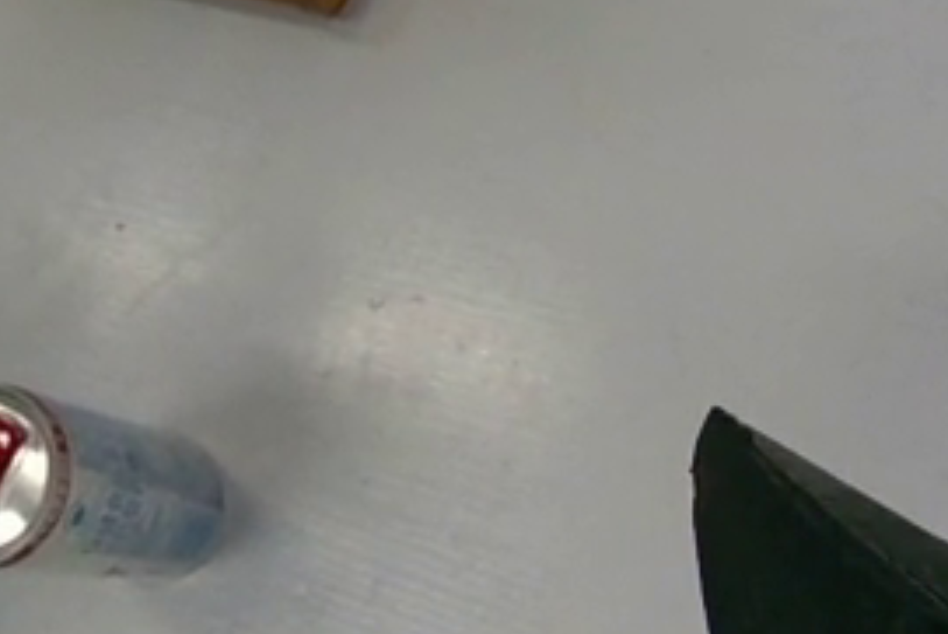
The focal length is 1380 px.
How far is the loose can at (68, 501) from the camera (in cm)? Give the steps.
Actual size: about 4.6 cm
Opposite edges: (67, 564), (71, 407)
Size in the image = sqrt((71 - 67)^2 + (564 - 407)^2) = 157 px
Depth = focal length * actual size / size in the image = 1380 * 4.6 / 157 = 40.4 cm
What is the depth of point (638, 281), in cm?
47.8
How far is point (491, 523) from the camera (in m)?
0.474
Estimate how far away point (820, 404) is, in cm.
45.3
